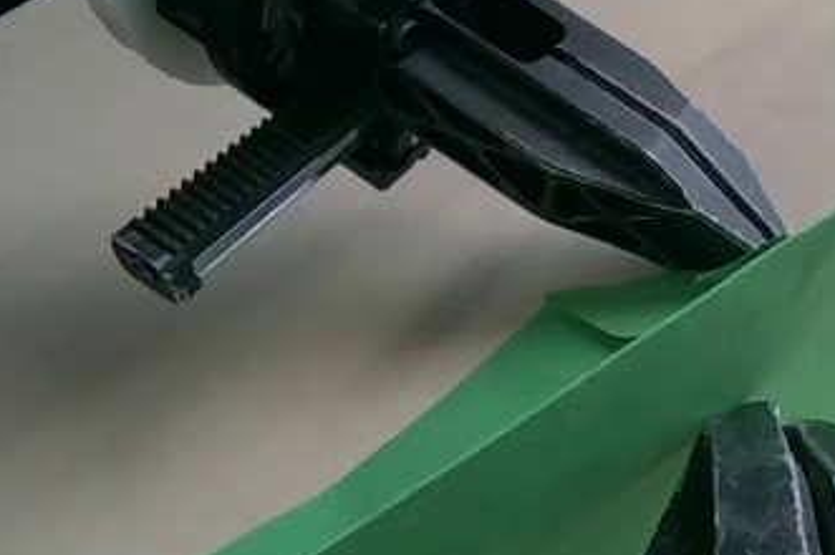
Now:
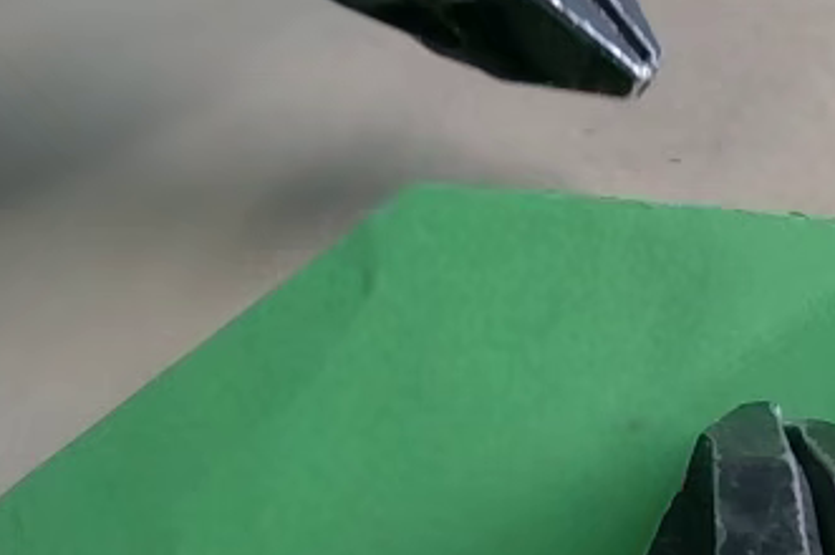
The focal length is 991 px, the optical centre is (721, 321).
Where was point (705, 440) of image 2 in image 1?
on the gripper
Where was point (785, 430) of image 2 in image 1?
on the gripper
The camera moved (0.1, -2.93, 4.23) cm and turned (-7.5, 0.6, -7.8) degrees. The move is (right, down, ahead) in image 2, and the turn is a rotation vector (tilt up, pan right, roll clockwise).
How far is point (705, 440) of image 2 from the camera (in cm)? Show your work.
Match in image 1: it moves with the camera, so can't triangulate
Depth ≈ 8.6 cm
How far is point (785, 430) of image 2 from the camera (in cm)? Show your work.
Match in image 1: it moves with the camera, so can't triangulate
Depth ≈ 9.0 cm
